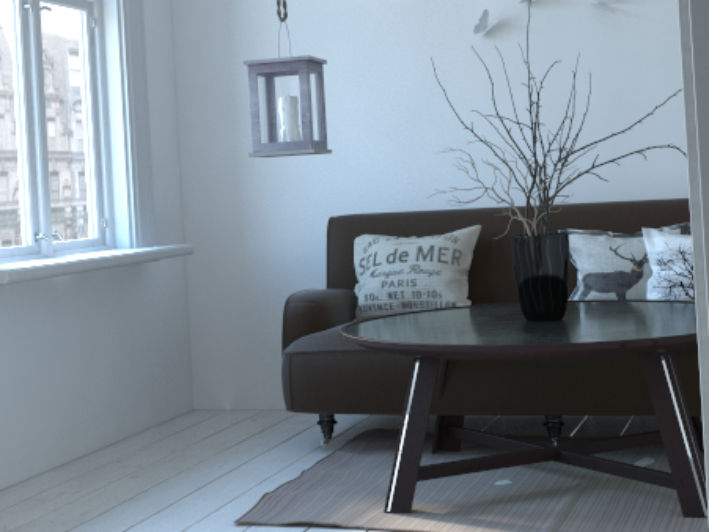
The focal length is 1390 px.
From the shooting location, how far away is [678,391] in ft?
13.0

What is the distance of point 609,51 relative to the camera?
557 cm

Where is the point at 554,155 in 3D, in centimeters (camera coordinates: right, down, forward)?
(80, -45, 567)

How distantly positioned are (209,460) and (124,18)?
1.81 meters

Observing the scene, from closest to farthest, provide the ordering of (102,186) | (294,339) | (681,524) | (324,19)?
(681,524)
(294,339)
(102,186)
(324,19)

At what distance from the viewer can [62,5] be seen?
17.3 feet

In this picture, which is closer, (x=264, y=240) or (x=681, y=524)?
(x=681, y=524)

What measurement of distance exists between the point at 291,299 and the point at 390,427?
70cm

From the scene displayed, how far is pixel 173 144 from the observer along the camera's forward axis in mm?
6097

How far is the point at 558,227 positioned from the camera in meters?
5.43

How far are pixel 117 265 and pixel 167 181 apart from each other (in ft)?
3.41

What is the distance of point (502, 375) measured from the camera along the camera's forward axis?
4.79m

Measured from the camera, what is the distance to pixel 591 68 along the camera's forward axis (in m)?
5.60

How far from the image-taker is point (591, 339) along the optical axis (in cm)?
388

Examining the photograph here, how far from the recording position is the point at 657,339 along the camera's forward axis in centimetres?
381

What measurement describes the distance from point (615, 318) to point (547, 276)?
0.25m

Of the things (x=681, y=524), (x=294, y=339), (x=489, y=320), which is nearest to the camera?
(x=681, y=524)

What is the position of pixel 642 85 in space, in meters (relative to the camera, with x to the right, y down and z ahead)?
(1.13, -0.71, 5.55)

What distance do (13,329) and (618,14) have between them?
2.65 m

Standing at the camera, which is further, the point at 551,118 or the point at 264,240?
the point at 264,240

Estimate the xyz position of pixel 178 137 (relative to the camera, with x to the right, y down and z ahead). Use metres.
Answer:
(-0.78, -0.57, 6.15)

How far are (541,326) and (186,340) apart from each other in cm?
231

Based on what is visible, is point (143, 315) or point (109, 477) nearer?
point (109, 477)
